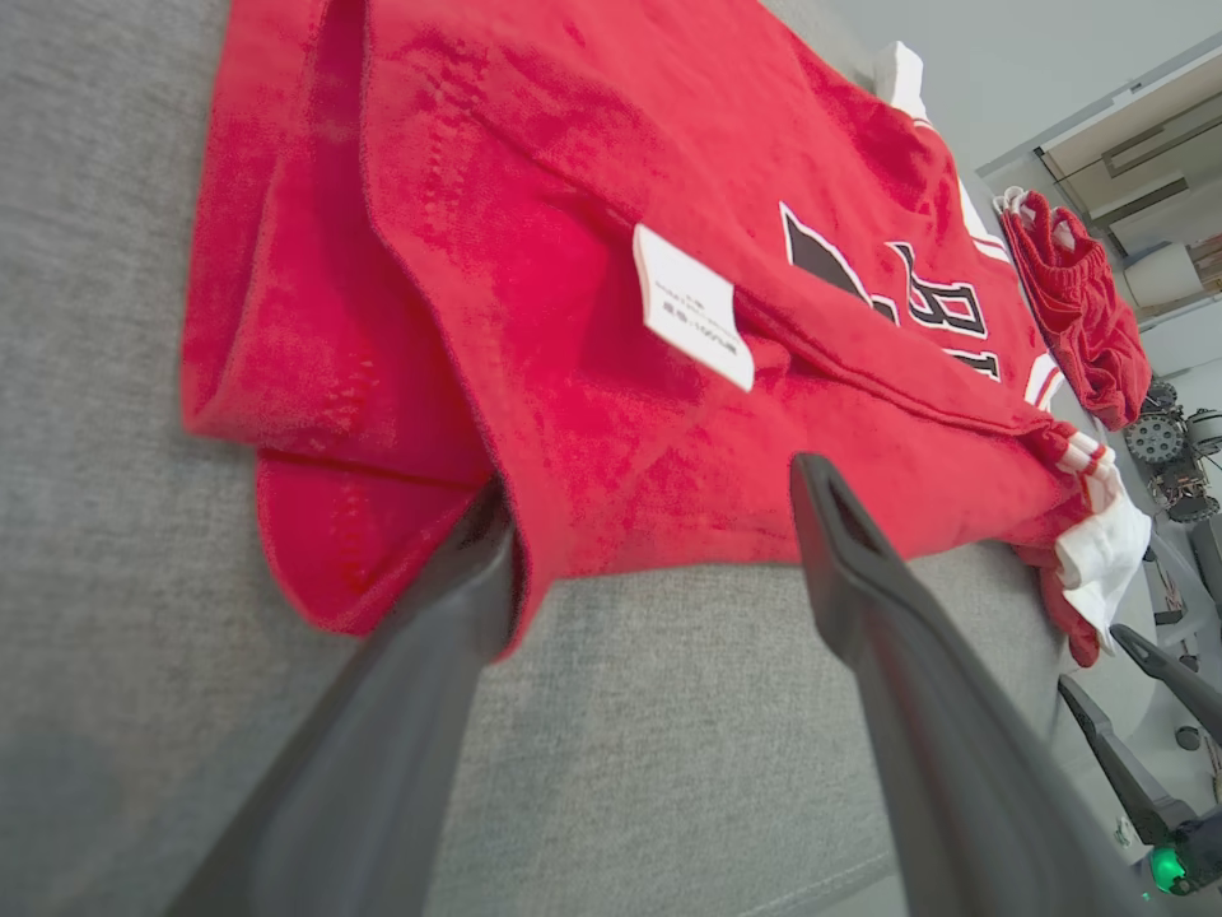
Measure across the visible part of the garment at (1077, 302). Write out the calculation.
Physical size ≈ 19.3 cm
Edges: (1026, 191), (1133, 420)
Size in the image = √((1133 - 1026)² + (420 - 191)²) = 253 px
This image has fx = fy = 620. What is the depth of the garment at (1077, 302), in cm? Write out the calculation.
Depth = focal length × physical size / size in the image = 620 × 19.3 / 253 = 47.3 cm
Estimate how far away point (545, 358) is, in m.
0.111
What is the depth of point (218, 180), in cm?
8.9
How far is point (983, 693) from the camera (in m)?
0.063
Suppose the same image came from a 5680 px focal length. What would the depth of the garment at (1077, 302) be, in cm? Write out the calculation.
Depth = focal length × physical size / size in the image = 5680 × 19.3 / 253 = 433.3 cm
